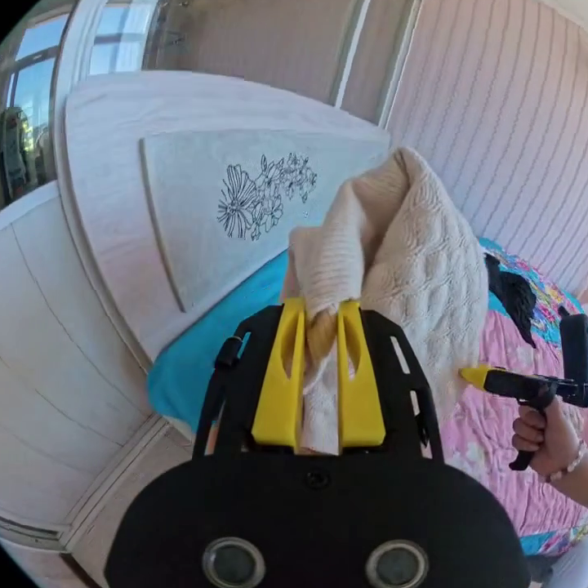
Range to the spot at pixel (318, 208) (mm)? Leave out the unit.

971

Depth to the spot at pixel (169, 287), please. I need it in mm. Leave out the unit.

477

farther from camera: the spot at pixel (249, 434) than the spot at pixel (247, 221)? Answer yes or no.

No.

